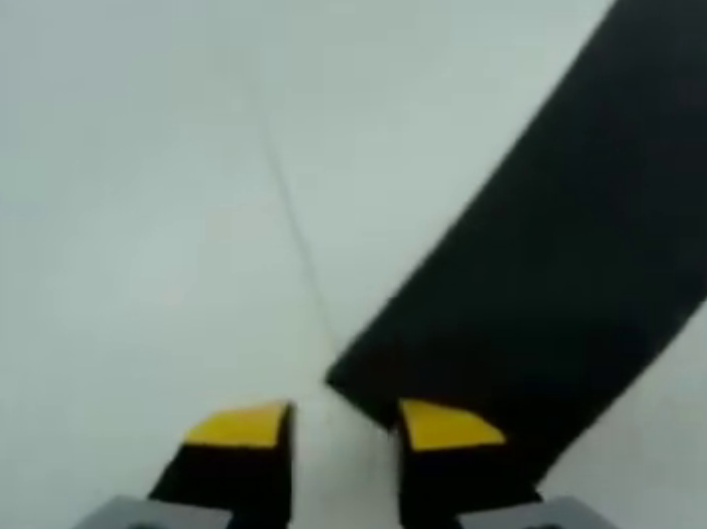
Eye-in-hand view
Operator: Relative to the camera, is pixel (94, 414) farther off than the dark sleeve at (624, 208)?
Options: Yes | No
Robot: Yes
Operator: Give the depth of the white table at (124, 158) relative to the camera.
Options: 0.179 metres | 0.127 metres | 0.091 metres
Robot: 0.179 metres
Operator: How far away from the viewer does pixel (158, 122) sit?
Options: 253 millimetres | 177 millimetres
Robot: 177 millimetres
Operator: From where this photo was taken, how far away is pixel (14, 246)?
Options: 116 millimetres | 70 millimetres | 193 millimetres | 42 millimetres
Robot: 193 millimetres
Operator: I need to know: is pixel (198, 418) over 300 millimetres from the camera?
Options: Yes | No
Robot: No
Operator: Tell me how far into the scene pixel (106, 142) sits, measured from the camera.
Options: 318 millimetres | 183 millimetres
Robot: 183 millimetres
